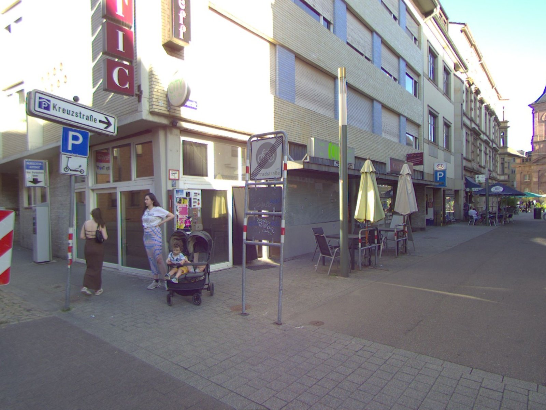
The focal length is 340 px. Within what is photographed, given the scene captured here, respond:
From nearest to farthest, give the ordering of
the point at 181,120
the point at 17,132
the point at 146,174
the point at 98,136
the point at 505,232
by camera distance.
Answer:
1. the point at 181,120
2. the point at 146,174
3. the point at 98,136
4. the point at 17,132
5. the point at 505,232

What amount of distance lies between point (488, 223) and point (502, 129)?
34.0 m

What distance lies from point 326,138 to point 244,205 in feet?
18.0

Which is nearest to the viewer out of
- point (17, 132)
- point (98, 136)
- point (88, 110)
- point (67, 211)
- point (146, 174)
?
point (88, 110)

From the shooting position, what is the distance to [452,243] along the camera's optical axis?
42.2ft

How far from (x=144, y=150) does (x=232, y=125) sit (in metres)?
2.10

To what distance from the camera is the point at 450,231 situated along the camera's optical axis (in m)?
17.6

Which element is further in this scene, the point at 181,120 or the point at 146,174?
the point at 146,174

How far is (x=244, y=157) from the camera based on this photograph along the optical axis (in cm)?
507

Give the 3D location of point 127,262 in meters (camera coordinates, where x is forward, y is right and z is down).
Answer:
(8.08, -3.56, 1.36)

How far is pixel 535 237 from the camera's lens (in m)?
15.3

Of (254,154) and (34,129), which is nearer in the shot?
(254,154)

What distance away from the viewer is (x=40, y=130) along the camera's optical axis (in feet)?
32.1

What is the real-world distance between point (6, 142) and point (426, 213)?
79.7 ft

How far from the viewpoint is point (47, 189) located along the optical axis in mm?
10464

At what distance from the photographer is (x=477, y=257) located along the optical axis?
9.58 metres

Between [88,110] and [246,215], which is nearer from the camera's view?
[246,215]

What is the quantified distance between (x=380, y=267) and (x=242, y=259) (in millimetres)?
3417

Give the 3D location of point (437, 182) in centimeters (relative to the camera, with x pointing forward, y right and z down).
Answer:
(2198, 1051, -139)

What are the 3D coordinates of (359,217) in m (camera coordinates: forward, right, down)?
(8.51, 2.16, 0.29)

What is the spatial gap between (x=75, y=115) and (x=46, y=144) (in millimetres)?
5110

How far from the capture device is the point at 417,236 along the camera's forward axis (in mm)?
14809

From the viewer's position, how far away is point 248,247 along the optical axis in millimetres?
4874
